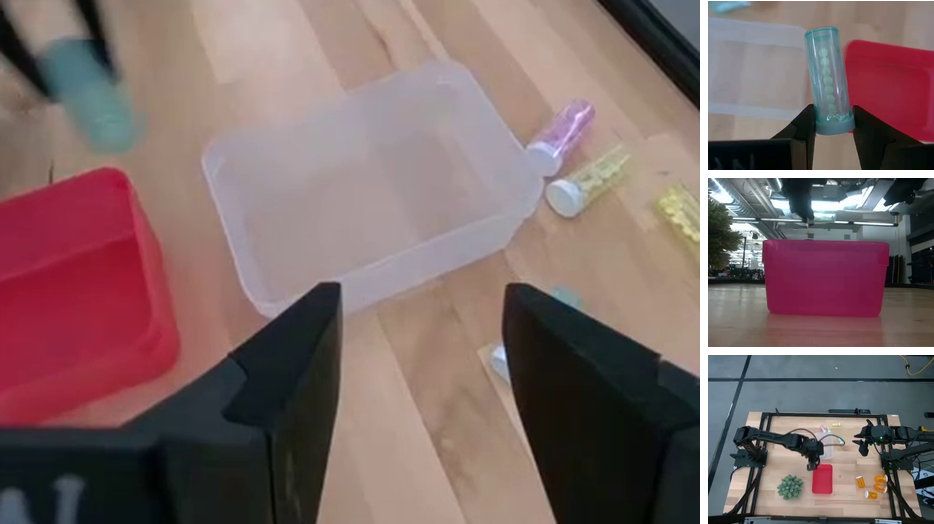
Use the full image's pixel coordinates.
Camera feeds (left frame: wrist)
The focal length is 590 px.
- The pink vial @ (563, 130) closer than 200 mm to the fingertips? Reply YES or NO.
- NO
